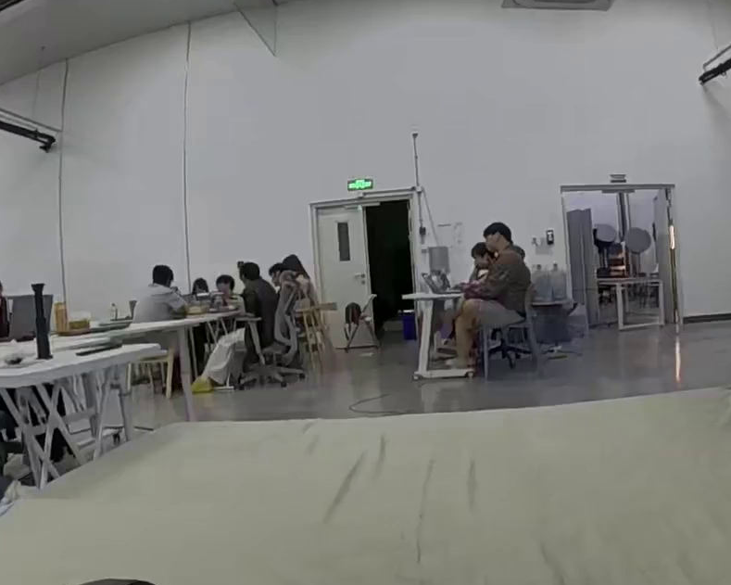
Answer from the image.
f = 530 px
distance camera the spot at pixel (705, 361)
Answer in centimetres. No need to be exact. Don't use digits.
Four hundred six centimetres

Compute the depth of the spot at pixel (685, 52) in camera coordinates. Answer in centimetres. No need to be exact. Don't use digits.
Six hundred forty-five centimetres

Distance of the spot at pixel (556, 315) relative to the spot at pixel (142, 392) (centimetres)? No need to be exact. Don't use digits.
Four hundred sixty-eight centimetres

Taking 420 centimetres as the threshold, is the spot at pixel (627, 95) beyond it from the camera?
Yes

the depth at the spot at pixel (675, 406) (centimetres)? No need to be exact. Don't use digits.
One hundred fourteen centimetres

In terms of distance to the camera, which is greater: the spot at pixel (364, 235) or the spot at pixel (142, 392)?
The spot at pixel (364, 235)

